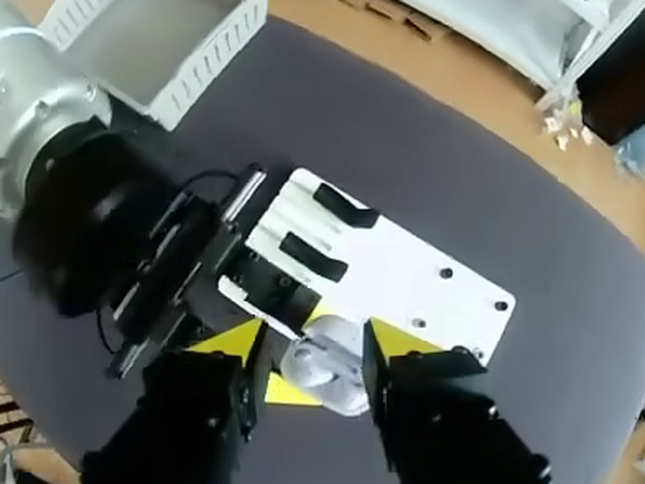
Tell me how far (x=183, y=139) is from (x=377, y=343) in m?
0.368

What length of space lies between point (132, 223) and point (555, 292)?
0.451 metres

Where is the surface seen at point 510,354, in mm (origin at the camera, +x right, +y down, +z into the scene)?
(219, 139, 353)

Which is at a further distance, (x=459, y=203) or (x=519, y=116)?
(x=519, y=116)

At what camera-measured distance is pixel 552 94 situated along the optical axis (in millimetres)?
1135

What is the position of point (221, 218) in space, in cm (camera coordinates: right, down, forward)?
(-4.8, -1.1, 16.2)

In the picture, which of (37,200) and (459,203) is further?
(459,203)

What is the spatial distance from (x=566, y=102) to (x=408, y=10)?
825 millimetres

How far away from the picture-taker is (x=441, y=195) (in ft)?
1.257

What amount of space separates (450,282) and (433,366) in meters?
0.298

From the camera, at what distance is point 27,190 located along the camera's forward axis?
8.8 centimetres

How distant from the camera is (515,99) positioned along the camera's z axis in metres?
1.247

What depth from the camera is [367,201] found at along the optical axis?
37.7cm

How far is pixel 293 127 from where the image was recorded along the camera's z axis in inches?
15.33

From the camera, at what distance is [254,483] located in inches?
12.43

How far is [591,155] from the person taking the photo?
4.000 feet

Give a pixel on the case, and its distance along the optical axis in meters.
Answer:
[324,379], 0.155 meters

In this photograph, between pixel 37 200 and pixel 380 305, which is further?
pixel 380 305
